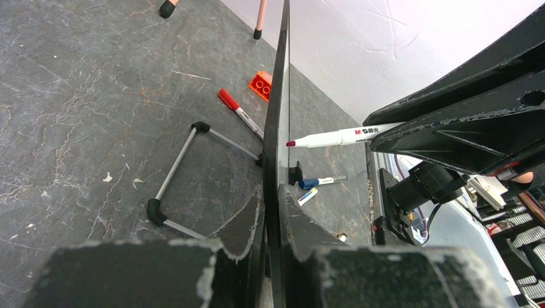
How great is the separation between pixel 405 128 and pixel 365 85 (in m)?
0.659

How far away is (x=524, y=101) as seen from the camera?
0.139 metres

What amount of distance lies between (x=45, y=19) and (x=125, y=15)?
0.121m

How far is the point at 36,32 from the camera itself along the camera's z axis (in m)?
0.293

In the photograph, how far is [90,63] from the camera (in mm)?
313

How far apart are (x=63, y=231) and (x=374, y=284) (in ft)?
0.797

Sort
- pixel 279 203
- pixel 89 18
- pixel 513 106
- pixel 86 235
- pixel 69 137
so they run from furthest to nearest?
pixel 89 18 > pixel 69 137 > pixel 86 235 > pixel 513 106 > pixel 279 203

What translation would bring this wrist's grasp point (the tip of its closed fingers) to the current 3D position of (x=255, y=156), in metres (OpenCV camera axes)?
(-0.029, -0.016, 0.250)

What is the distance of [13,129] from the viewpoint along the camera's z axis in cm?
22.3

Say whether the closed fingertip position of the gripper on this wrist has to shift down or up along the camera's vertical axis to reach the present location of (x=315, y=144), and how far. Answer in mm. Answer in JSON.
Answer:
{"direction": "up", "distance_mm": 25}

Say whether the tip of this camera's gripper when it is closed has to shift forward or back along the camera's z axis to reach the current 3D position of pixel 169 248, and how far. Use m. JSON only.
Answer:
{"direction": "back", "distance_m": 0.115}

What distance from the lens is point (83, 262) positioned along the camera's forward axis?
0.109 ft

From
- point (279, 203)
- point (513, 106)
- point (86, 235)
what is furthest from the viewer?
point (86, 235)

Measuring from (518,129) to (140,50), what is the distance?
0.420m

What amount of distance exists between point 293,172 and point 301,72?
44.2cm

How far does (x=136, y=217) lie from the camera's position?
0.795 feet

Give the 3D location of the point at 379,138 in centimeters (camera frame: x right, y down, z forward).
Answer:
(6.2, -1.0, 17.0)

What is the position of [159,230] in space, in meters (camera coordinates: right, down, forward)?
(-0.105, 0.067, 0.247)

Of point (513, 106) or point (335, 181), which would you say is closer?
point (513, 106)

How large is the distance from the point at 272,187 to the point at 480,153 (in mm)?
146

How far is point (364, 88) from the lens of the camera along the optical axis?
0.779 metres

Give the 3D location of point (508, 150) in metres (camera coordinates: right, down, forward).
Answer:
(0.139, -0.003, 0.166)

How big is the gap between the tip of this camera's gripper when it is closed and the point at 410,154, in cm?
9.6

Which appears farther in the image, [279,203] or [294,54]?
[294,54]

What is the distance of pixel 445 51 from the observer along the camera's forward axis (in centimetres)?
68.9

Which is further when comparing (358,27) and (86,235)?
(358,27)

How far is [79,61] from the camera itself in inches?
12.04
